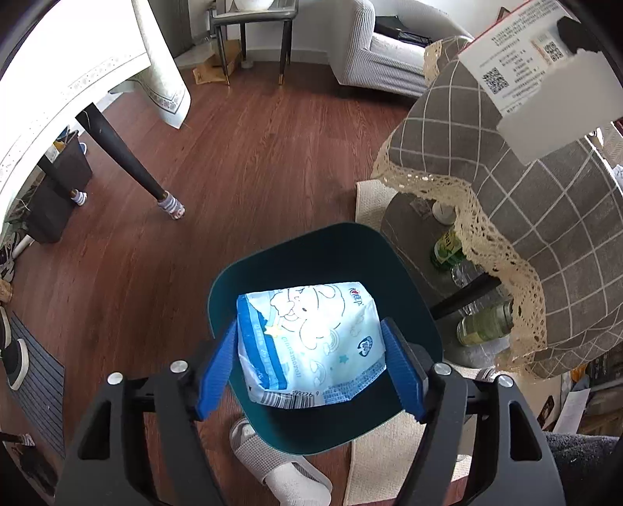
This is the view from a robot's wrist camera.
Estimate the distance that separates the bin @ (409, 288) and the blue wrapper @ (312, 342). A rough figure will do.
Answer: 19 cm
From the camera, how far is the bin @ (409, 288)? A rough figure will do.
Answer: 26 cm
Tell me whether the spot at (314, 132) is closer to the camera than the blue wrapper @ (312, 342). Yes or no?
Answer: no
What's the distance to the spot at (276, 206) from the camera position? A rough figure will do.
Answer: 64 cm
